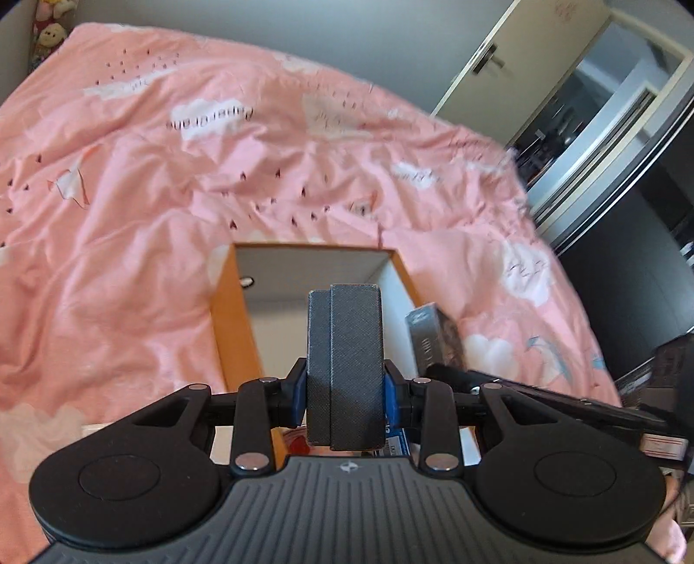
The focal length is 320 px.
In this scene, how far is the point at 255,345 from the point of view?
23.7 cm

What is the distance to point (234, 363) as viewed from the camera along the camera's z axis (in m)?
0.279

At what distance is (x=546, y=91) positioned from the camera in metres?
1.727

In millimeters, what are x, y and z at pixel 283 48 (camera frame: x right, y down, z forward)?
(-364, -1345, 1410)

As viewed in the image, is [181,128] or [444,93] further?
[444,93]

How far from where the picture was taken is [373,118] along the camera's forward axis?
0.857 m

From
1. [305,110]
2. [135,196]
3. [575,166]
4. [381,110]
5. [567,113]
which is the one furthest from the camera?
[567,113]

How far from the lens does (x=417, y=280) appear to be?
46.4 cm

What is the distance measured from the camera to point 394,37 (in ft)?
4.745

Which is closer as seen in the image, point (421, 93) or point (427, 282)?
point (427, 282)

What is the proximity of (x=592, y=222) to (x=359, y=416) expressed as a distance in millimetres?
2145

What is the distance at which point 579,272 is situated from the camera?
168.2cm

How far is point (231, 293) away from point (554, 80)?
261.0 cm

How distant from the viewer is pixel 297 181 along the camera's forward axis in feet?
1.756

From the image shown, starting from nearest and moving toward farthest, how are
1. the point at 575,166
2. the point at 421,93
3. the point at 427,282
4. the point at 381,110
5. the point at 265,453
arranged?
the point at 265,453 → the point at 427,282 → the point at 381,110 → the point at 421,93 → the point at 575,166

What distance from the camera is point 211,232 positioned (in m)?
0.373

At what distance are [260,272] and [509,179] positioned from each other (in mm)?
1016

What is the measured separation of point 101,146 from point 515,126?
2.546 m

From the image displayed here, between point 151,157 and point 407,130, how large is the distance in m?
0.811

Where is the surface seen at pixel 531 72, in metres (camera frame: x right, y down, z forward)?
(1.261, -1.490, 1.578)

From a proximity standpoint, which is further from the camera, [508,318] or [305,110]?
[305,110]

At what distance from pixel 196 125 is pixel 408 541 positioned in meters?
0.637

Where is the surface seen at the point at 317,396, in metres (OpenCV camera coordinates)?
(-0.012, 0.043, 0.125)
